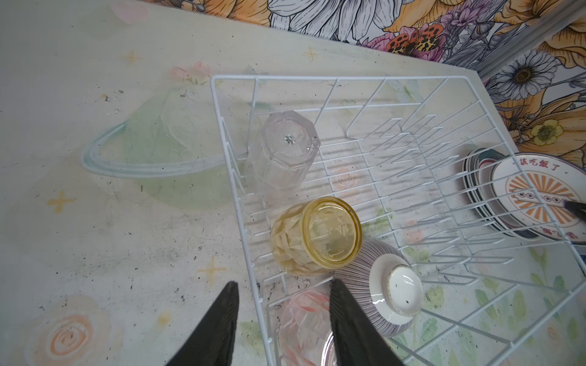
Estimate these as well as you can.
Taken left-right from the claw, the amber tumbler near <316, 235> is located 0.031 m to the right.
The left/right displacement of the striped bowl near <390, 291> relative to the tool tip is 0.117 m to the right.
The gripper's remaining advance to be level with the amber tumbler near <316, 235> is 0.086 m.
